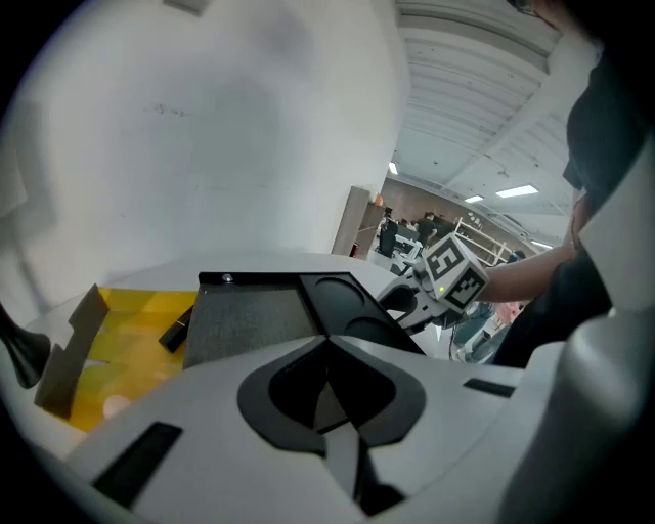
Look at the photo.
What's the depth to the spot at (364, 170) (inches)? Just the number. 39.9
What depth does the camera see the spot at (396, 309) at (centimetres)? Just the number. 28.8
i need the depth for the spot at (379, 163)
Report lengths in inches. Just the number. 48.2
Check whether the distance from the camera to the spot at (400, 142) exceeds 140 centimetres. yes
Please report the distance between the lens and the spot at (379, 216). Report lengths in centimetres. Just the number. 144.5
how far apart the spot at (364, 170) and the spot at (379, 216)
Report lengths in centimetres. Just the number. 54.2
